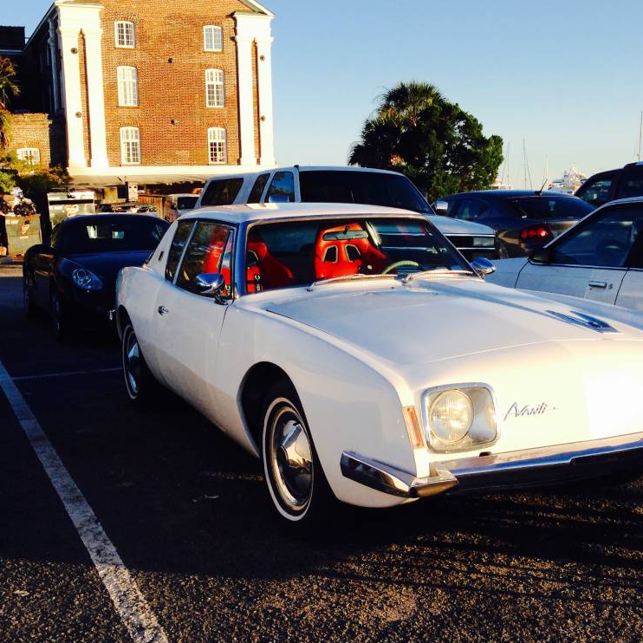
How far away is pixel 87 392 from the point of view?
7330mm

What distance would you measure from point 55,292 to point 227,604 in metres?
7.39

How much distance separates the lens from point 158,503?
15.1ft

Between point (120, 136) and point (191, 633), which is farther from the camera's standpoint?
point (120, 136)

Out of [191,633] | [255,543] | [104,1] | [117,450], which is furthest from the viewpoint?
[104,1]

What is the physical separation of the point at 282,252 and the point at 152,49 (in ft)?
135

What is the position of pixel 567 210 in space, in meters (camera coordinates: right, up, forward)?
(3.45, 1.56, 12.34)

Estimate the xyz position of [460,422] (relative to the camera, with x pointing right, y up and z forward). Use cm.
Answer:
(52, -38, 333)

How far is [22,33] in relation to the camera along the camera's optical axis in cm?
5420

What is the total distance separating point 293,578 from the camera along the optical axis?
360 centimetres

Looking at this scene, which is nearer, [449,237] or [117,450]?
[117,450]

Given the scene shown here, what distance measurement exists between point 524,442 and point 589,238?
3595mm

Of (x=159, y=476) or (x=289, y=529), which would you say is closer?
(x=289, y=529)

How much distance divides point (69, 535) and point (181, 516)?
1.77ft

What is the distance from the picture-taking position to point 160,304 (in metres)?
5.73

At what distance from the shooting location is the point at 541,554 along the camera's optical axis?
12.5ft

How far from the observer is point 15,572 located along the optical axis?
3.76m

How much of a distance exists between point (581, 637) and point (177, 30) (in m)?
43.9

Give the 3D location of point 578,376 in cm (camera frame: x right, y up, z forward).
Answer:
(102, -22, 348)

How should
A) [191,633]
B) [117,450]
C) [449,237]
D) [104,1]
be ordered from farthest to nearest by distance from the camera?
[104,1]
[449,237]
[117,450]
[191,633]

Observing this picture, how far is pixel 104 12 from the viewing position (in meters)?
41.9

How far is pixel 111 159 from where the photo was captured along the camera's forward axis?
4328 cm

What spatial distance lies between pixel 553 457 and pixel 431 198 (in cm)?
4260
